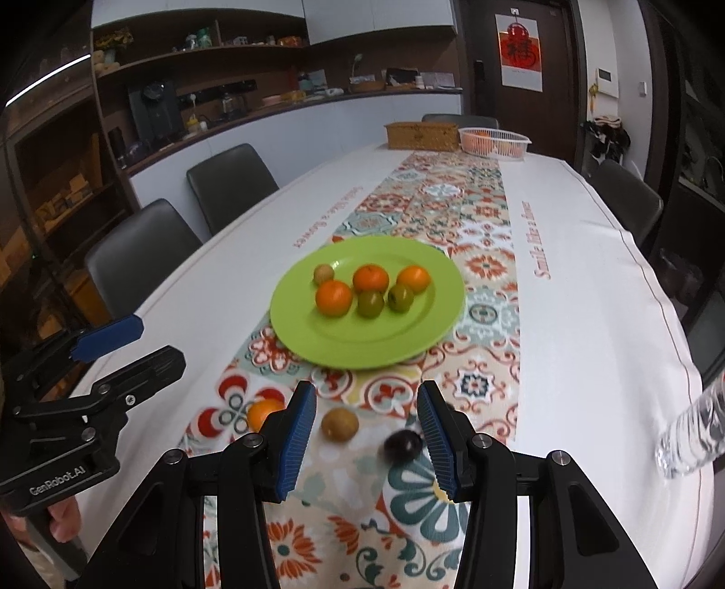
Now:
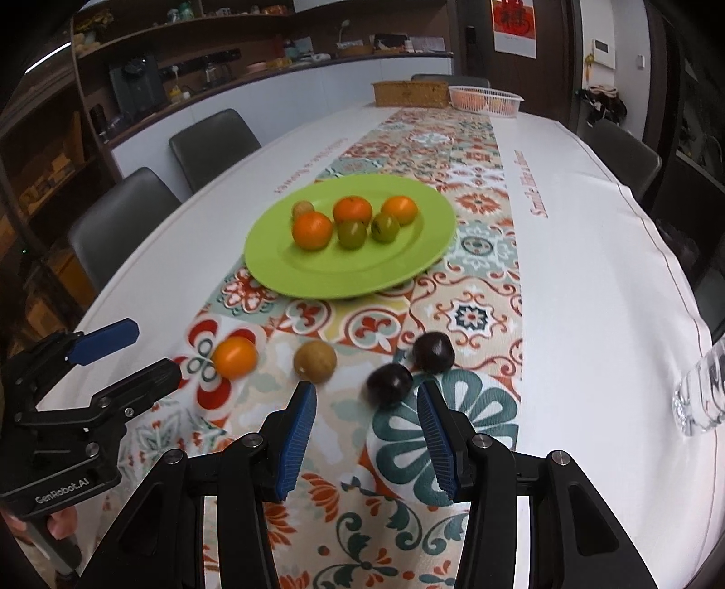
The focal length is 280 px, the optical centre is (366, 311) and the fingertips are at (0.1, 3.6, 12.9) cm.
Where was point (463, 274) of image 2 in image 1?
[469, 344]
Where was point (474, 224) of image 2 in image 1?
[481, 290]
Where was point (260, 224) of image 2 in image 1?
[283, 284]
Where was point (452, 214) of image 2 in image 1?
[461, 282]
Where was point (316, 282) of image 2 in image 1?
[338, 349]
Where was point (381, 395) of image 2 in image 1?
[396, 455]
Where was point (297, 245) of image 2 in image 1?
[320, 311]
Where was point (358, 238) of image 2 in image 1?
[376, 308]
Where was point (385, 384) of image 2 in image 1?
[400, 447]
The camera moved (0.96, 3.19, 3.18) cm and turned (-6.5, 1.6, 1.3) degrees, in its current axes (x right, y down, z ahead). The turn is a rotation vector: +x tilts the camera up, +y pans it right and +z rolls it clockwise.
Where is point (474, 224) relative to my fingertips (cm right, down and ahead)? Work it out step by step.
Match in image 1: (481, 290)
Lens distortion: too large to triangulate
Depth ~ 28.0 cm
Right of the camera ~ 11.7 cm
Down from the camera ~ -9.6 cm
From the fingertips = (right, down, depth) - fingertips = (11.7, -9.6, 28.0) - (0.1, 3.6, 12.9) = (11.6, -13.2, 15.1) cm
Is that point where the fingertips would close? no
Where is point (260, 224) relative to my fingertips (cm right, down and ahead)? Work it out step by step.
Match in image 1: (283, 284)
Lens distortion: too large to triangulate
Depth ~ 29.5 cm
Right of the camera ~ -12.3 cm
Down from the camera ~ -10.0 cm
From the fingertips = (right, down, depth) - fingertips = (-12.3, -10.0, 29.5) - (0.1, 3.6, 12.9) = (-12.4, -13.6, 16.6) cm
Is that point where the fingertips would close? no
